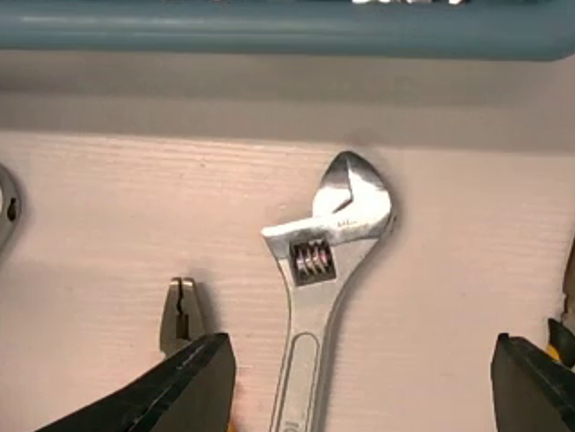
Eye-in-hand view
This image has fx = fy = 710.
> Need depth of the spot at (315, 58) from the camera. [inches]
14.3
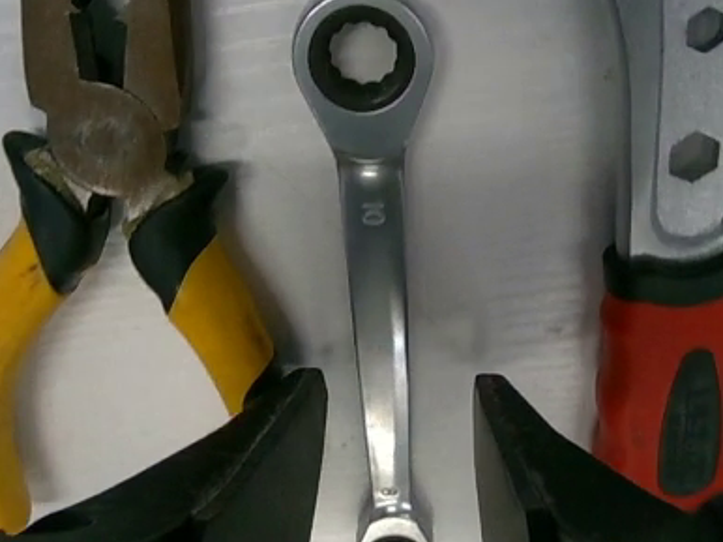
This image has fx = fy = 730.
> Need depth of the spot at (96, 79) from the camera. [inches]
4.5
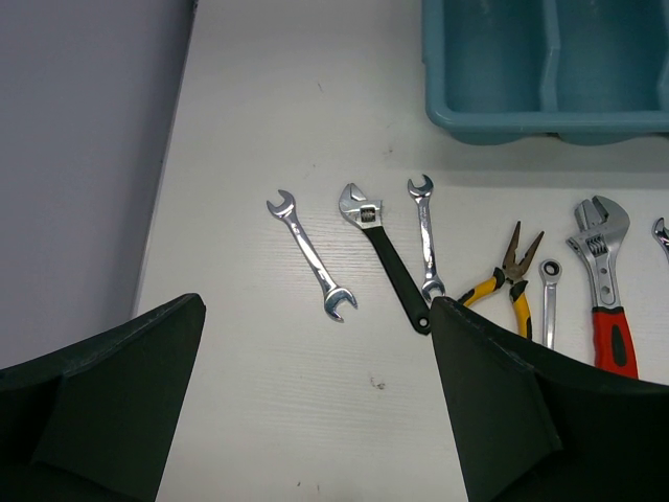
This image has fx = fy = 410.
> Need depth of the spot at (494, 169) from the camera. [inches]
18.7
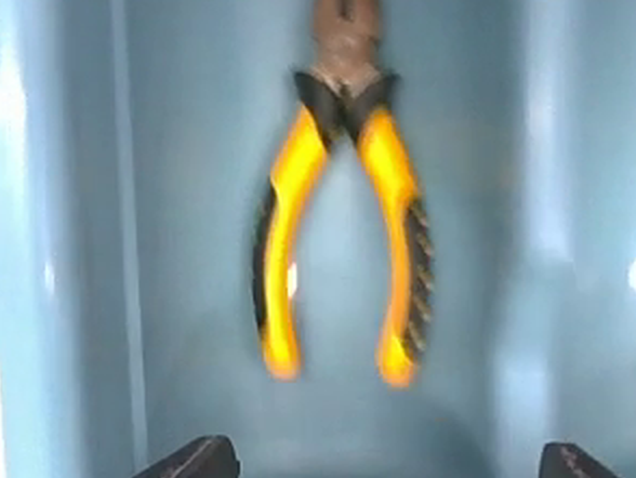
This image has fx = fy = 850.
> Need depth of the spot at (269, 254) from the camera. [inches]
10.8
